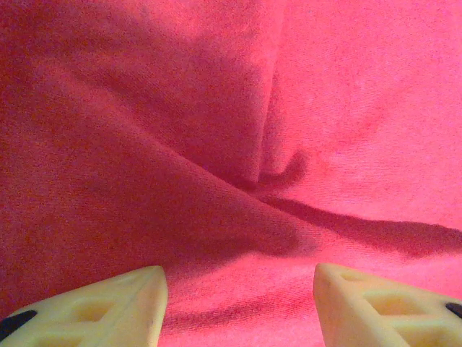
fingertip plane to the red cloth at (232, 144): 0.027 m
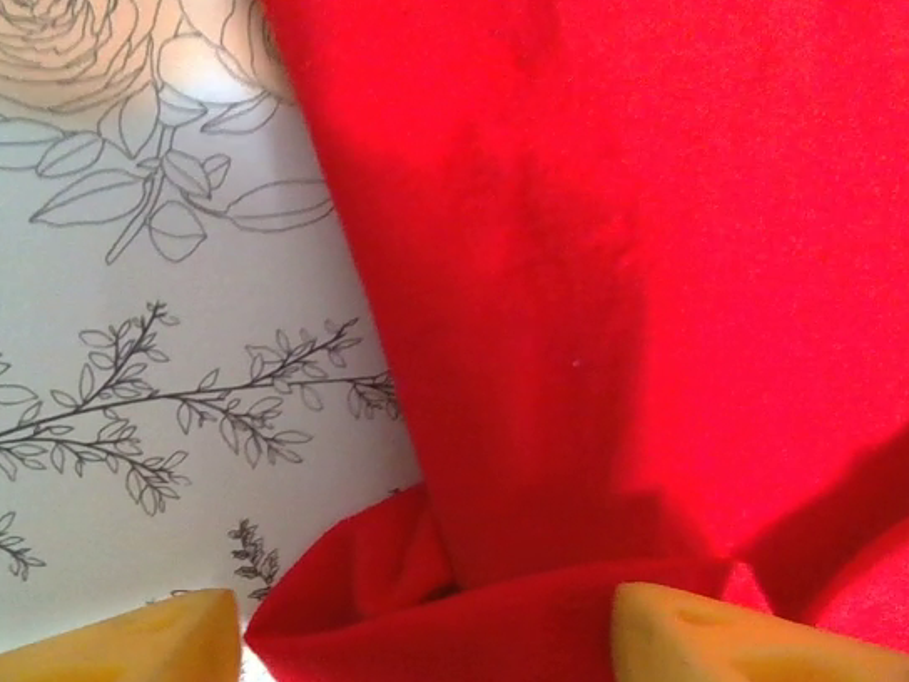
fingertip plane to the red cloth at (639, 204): 0.057 m
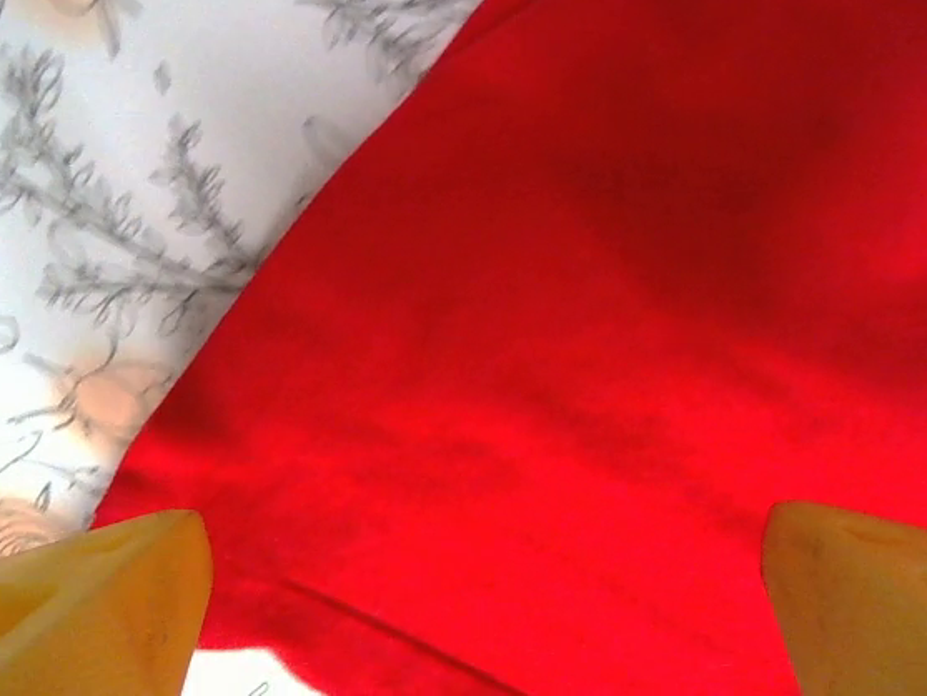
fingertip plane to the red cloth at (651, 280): 0.038 m
